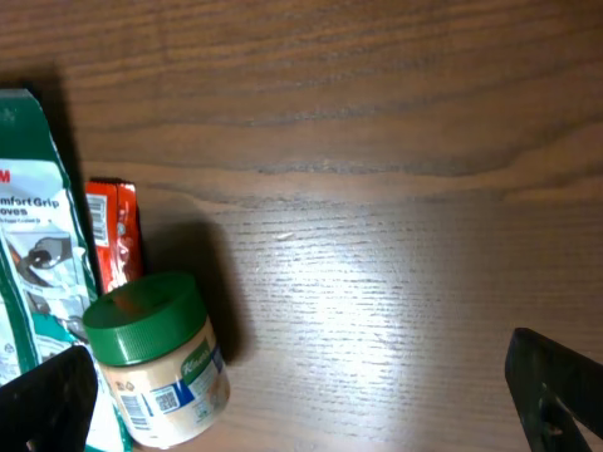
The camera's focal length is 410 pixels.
Operator: What distance separates the surface at [244, 221] from the camera? (Unit: cm)
Robot: I'd say 23.7 centimeters.
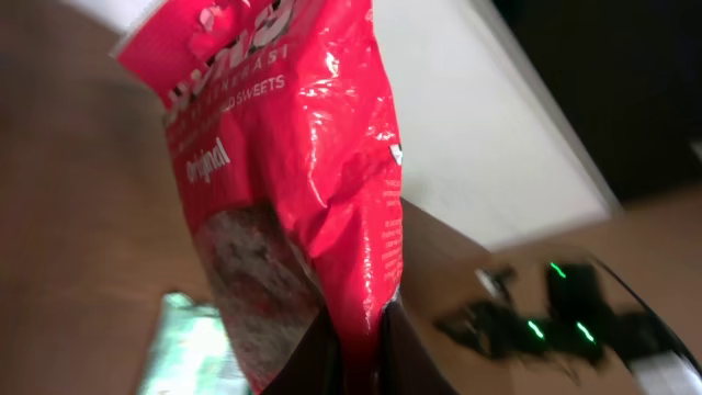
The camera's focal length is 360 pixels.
Operator: What distance separates the surface at [70, 76] from the camera? (Unit: cm)
Robot: I'd say 42.0 centimeters.
